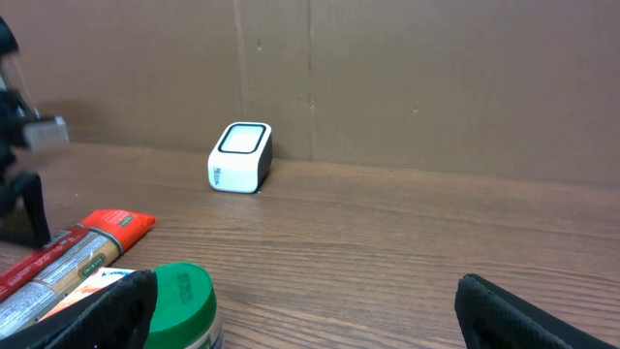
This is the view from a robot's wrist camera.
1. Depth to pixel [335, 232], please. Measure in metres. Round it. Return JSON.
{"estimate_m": 0.43}
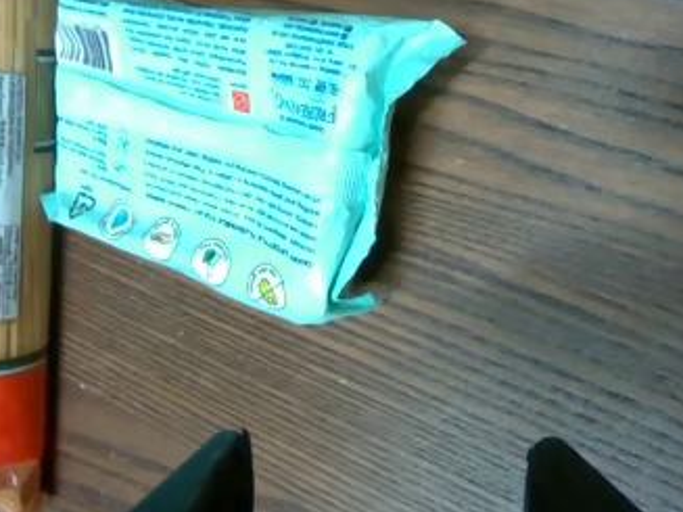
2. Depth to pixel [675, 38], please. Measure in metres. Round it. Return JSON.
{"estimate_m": 0.13}
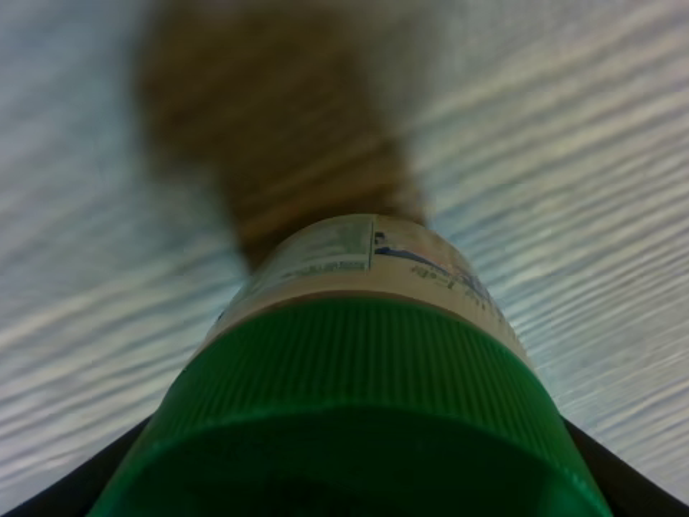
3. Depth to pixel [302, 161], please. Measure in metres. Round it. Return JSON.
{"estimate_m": 0.13}
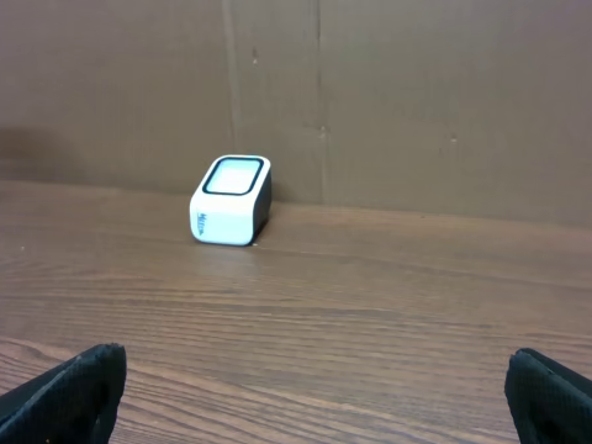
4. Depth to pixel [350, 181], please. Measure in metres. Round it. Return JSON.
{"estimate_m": 0.62}
